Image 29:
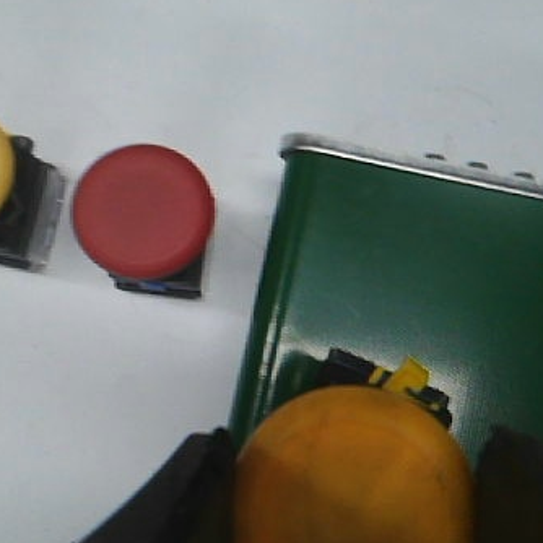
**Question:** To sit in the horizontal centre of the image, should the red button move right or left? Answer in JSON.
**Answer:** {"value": "right"}

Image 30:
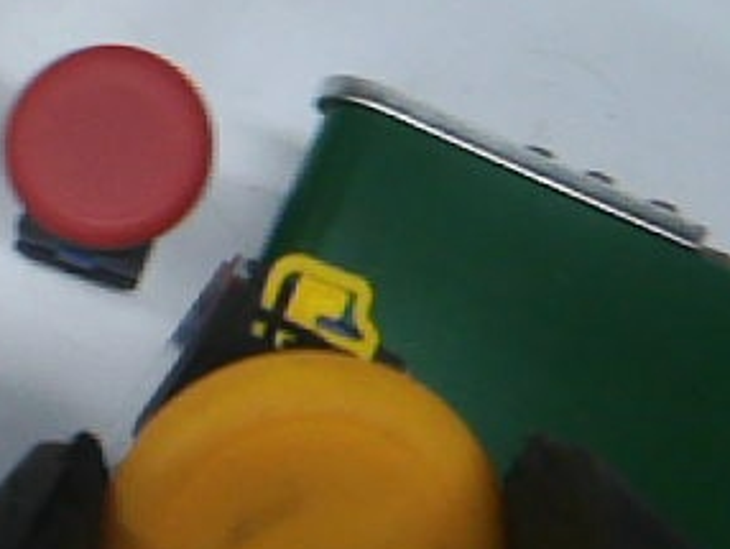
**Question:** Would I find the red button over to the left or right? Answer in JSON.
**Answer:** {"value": "left"}

